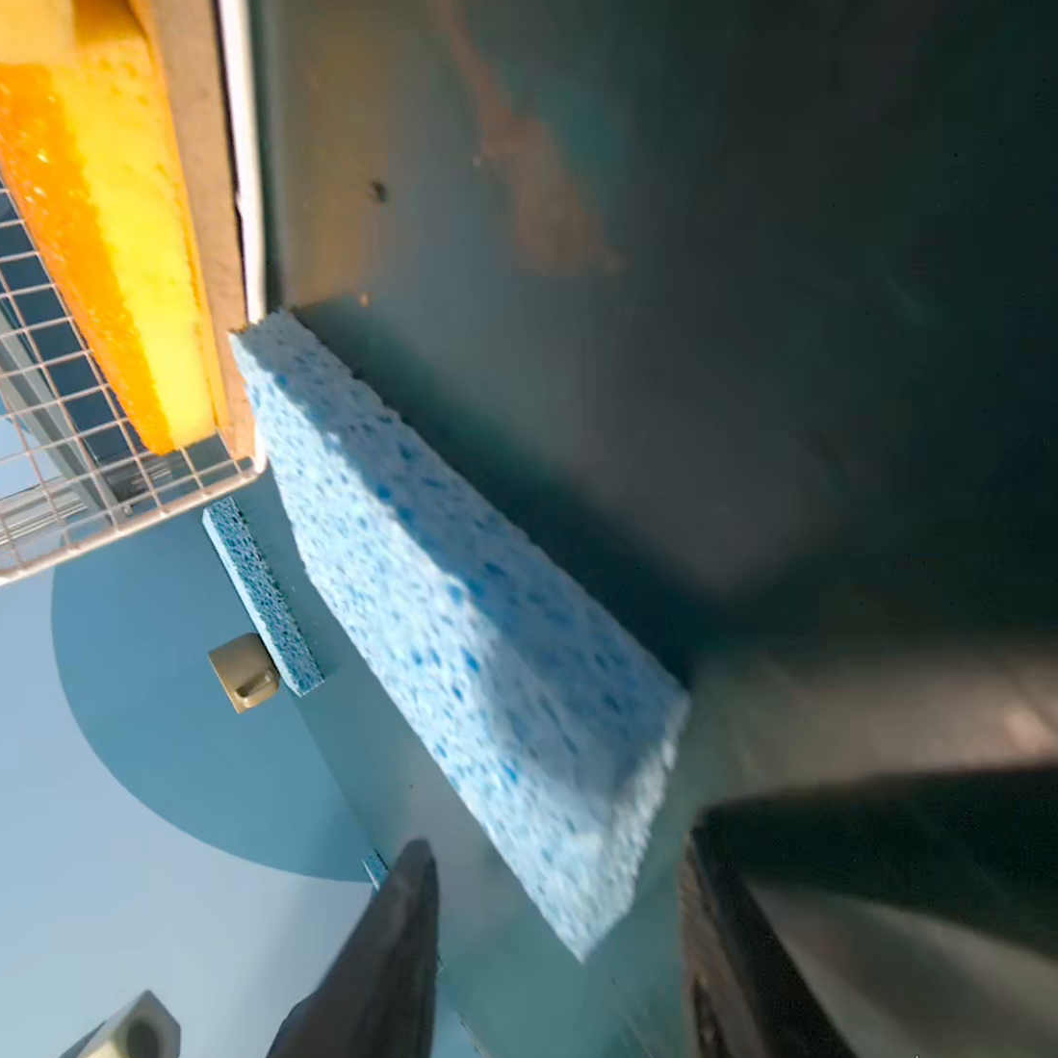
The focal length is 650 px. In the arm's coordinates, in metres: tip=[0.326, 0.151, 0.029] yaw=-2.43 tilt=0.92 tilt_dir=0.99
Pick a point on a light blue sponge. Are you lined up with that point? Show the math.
Light blue sponge: pixel (545, 708)
Spot straight below the gripper: (570, 839)
Offset right in the picture ≈ -0.006 m
Offset up in the picture ≈ 0.025 m
Picture right, in the arm's axes = (cos(yaw), sin(yaw)) = (cos(-2.43), sin(-2.43)) = (-0.757, -0.653)
Picture up, in the arm's axes = (-sin(yaw), cos(yaw)) = (0.653, -0.757)
Move = offset right · picture right + offset up · picture up = -0.006 · (-0.757, -0.653) + 0.025 · (0.653, -0.757) = (0.021, -0.015) m
Target = tip + move = (0.326, 0.151) + (0.021, -0.015) = (0.347, 0.136) m
Distance to move = √(0.021² + (-0.015)²) = 0.026 m
Lined up (within 0.02 m)? 0.026 ≥ 0.02, so no
